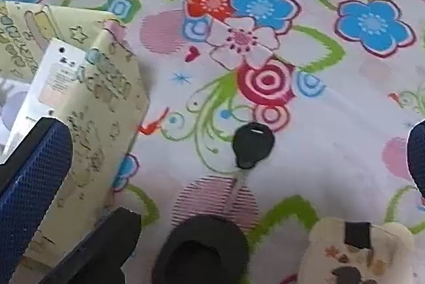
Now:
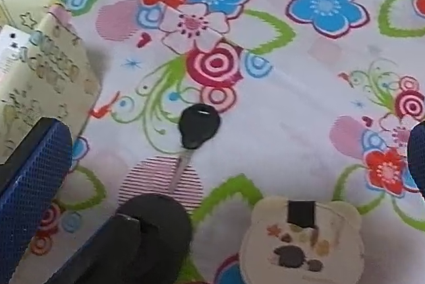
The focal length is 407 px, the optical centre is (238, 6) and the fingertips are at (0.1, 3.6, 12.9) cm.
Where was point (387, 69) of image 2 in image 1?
out of view
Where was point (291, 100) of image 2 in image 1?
[343, 120]
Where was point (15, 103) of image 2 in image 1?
[73, 126]
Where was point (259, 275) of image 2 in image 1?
out of view
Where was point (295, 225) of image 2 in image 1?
[352, 246]
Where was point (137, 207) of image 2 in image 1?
[191, 229]
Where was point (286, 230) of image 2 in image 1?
[344, 251]
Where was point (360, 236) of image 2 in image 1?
[413, 256]
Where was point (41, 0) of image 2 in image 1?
[93, 15]
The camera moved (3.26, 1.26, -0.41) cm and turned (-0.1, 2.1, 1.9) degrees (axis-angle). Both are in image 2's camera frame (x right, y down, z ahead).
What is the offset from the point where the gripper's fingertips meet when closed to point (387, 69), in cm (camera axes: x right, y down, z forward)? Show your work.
In image 1: out of view, so can't triangulate
Estimated depth ~ 32.4 cm
Right of the camera ~ 12.6 cm
Down from the camera ~ 5.3 cm
Offset = (right, down, depth) - fingertips = (12.6, 5.3, 32.4) - (0.1, 3.6, 12.9) = (12.5, 1.7, 19.5) cm
Between the fingers? no
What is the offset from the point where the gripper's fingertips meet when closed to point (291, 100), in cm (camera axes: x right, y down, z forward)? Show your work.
In image 1: (343, 120)
Lens distortion: too large to triangulate
Estimated depth ~ 30.6 cm
Right of the camera ~ 4.1 cm
Down from the camera ~ 7.2 cm
Offset = (right, down, depth) - fingertips = (4.1, 7.2, 30.6) - (0.1, 3.6, 12.9) = (4.0, 3.6, 17.7) cm
Between the fingers? no
